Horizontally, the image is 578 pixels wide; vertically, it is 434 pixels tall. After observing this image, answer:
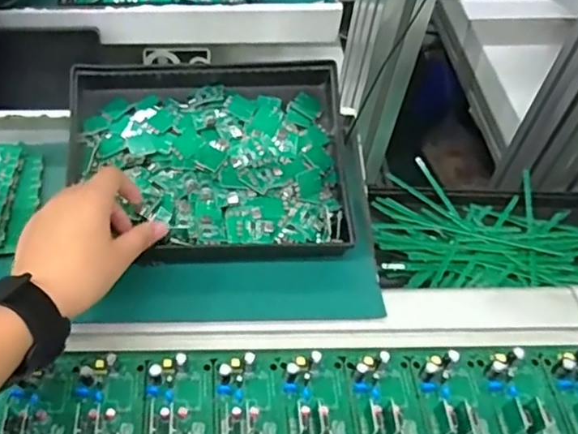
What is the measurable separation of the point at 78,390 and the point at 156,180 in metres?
0.17

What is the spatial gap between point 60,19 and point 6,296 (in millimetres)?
401

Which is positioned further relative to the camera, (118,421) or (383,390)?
(383,390)

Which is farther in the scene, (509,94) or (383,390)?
(509,94)

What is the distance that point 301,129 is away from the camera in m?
0.52

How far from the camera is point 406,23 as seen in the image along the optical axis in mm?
485

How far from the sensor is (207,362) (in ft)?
1.40

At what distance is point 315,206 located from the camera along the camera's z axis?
47.9 cm

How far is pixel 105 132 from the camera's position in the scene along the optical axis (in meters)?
0.48

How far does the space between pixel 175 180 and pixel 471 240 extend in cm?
31.9

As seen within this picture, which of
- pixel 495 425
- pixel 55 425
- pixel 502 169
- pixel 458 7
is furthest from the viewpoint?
pixel 458 7

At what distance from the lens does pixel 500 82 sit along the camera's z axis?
0.83m

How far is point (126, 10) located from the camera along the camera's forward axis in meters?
0.61

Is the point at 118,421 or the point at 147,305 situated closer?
the point at 118,421

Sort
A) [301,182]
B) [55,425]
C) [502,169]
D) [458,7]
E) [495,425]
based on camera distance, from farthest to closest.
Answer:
[458,7]
[502,169]
[301,182]
[495,425]
[55,425]

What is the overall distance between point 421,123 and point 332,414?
1.27 m

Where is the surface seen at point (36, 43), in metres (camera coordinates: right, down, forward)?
(-0.277, -0.191, 0.612)

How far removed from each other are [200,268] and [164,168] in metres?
0.09

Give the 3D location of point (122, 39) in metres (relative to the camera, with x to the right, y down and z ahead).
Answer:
(-0.181, -0.194, 0.619)

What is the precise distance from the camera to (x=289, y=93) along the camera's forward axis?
0.52 metres

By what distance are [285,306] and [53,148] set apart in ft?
0.87

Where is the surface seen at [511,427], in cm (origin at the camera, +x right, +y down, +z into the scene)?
(14.8, 14.3, 42.6)

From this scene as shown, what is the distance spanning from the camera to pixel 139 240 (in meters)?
0.40
